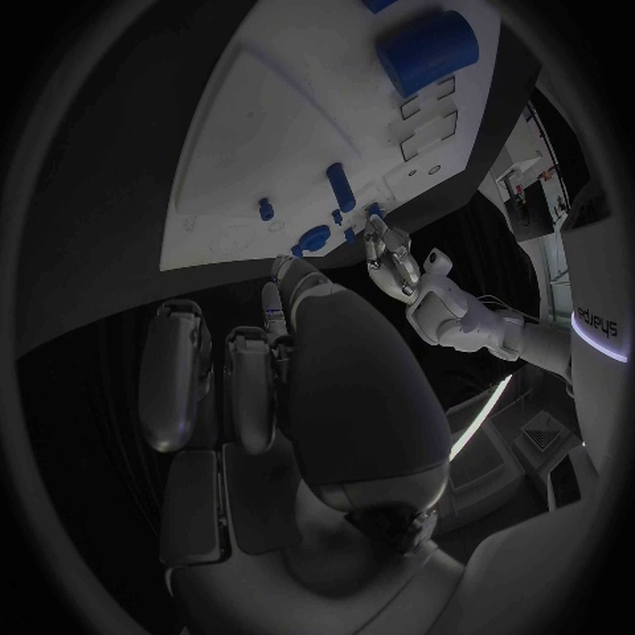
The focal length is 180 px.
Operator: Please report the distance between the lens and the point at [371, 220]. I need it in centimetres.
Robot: about 28.7 centimetres
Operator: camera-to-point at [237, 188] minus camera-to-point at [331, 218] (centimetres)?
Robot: about -16.4 centimetres
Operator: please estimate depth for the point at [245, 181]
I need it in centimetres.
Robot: about 11.9 centimetres
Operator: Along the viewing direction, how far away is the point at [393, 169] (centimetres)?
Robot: about 20.0 centimetres
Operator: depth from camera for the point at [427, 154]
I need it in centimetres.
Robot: about 16.9 centimetres
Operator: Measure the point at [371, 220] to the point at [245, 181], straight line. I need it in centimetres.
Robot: about 23.5 centimetres
